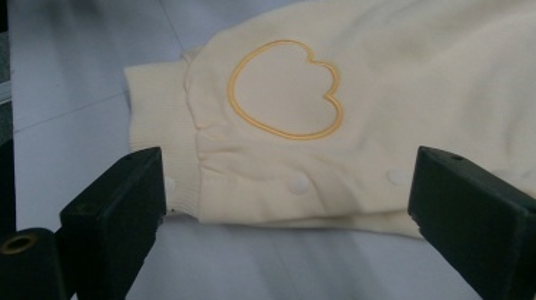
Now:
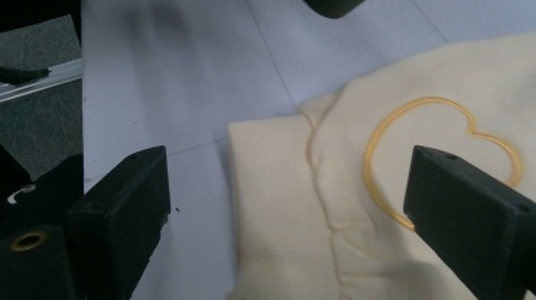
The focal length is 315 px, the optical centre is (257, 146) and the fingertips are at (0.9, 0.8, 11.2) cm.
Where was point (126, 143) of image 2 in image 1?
[50, 101]
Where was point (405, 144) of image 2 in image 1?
[261, 73]
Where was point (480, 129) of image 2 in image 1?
[315, 58]
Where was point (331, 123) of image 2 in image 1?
[201, 62]
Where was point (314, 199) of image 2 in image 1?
[186, 111]
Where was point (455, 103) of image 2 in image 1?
[299, 42]
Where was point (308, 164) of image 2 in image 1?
[184, 89]
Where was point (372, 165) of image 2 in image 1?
[234, 88]
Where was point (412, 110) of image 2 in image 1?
[267, 49]
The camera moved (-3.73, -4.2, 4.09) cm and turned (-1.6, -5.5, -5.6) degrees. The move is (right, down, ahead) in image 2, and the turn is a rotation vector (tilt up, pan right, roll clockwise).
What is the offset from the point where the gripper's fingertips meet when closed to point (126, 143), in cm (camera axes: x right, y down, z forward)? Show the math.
Same point in image 1: (50, 101)
Lens distortion: small
Corrected for the turn = (50, 101) rotated by (1.6, 5.5, 5.6) degrees = (95, 77)
Shift in y = 77 - 143 = -66 px
Pixels from centre = 77 - 146 = -69 px
Depth = (focal length × move down - pixels from centre × move ahead) / shift = (315 × (-4.2) - (-69) × 4.09) / (-66) = (-1323 - (-282.21)) / (-66) = -1040.79 / (-66) = 15.8 cm
Right of the camera = (x - centre x) × depth / focal length = (126 - 257) × 15.8 / 315 = -6.6 cm
Down from the camera = (y - centre y) × depth / focal length = (143 - 146) × 15.8 / 315 = -0.2 cm
Offset = (right, down, depth) - fingertips = (-6.6, -0.2, 15.8) - (0.9, 0.8, 11.2) = (-7.5, -1.0, 4.6) cm
Between the fingers? no
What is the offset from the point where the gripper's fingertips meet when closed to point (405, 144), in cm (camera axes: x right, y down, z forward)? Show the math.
Same point in image 1: (261, 73)
Lens distortion: small
Corrected for the turn = (261, 73) rotated by (1.6, 5.5, 5.6) degrees = (299, 65)
Shift in x = 299 - 405 = -106 px
Pixels from centre = 299 - 257 = 42 px
Depth = (focal length × move right - pixels from centre × move ahead) / shift = (315 × (-3.73) - 42 × 4.09) / (-106) = (-1174.95 - 171.78) / (-106) = -1346.73 / (-106) = 12.7 cm
Right of the camera = (x - centre x) × depth / focal length = (405 - 257) × 12.7 / 315 = 6.0 cm
Down from the camera = (y - centre y) × depth / focal length = (144 - 146) × 12.7 / 315 = -0.1 cm
Offset = (right, down, depth) - fingertips = (6.0, -0.1, 12.7) - (0.9, 0.8, 11.2) = (5.1, -0.9, 1.5) cm
Between the fingers? no
